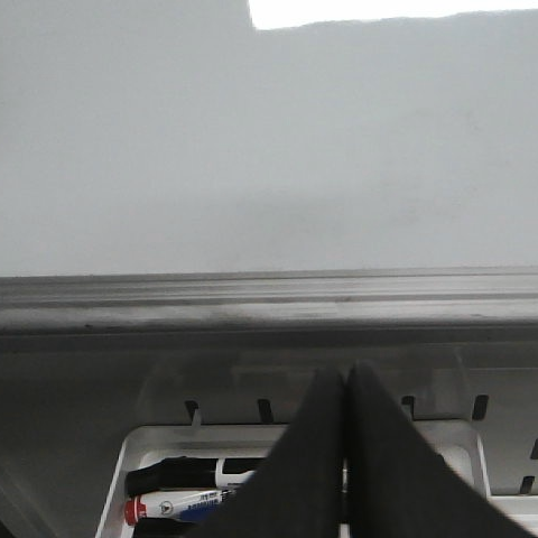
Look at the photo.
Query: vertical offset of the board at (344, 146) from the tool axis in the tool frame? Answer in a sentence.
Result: The up/down move of the end effector in its own frame that lines it up with the board at (344, 146) is 3.9 cm up.
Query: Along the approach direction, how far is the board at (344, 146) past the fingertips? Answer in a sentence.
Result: The forward offset of the board at (344, 146) from the gripper's fingertips along the approach axis is 10.3 cm.
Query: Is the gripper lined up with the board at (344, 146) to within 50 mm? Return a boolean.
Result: true
